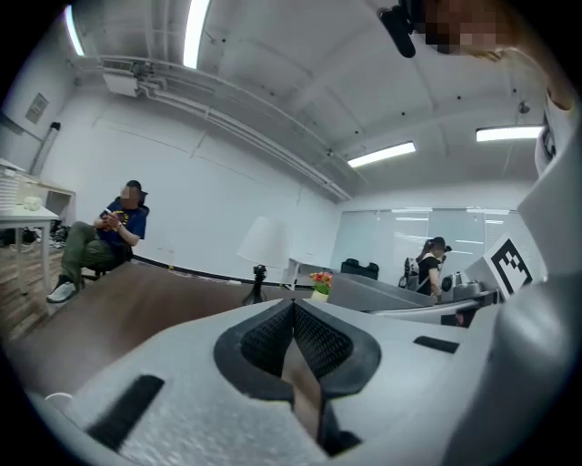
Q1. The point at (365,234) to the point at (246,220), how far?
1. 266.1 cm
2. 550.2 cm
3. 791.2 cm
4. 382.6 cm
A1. 1

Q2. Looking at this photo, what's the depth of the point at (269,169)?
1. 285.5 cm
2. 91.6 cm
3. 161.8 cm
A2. 1

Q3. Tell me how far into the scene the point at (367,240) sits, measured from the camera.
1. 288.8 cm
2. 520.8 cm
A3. 1

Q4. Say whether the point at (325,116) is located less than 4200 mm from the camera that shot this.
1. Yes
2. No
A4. 1

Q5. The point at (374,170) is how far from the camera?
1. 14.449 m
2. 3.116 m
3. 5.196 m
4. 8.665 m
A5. 2

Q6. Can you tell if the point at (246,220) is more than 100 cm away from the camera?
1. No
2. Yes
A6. 2

